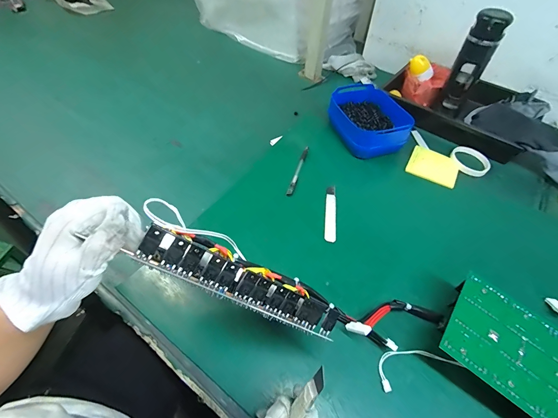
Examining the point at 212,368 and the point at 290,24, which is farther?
the point at 290,24

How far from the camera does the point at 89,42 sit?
100.1 centimetres

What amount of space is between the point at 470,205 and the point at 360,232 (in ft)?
0.852

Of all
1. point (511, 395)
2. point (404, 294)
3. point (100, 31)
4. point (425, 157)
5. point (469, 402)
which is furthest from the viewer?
point (100, 31)

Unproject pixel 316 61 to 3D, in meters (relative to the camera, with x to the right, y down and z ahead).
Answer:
(0.111, -0.441, 0.871)

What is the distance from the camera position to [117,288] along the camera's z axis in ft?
1.561

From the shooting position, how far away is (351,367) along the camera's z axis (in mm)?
418

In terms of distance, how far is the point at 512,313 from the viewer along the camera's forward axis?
1.343 ft

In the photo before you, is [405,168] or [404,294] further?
[405,168]

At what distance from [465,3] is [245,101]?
647mm

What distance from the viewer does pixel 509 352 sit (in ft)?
1.246

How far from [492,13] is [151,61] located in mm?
924

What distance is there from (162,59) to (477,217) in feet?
3.257

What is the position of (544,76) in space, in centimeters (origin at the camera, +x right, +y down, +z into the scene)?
(70.3, -35.1, 77.4)

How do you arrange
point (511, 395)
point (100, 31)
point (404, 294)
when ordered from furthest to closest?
point (100, 31), point (404, 294), point (511, 395)

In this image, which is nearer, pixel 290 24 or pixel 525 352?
pixel 525 352

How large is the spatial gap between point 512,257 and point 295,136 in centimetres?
51.1

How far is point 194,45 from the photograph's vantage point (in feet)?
3.332

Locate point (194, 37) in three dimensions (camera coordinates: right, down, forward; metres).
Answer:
(-0.305, -0.624, 1.060)

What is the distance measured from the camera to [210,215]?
57.3 centimetres

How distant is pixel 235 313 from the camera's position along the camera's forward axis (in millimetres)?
482

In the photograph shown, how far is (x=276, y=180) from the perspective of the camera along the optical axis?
0.628 metres

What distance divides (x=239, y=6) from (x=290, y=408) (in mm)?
1100
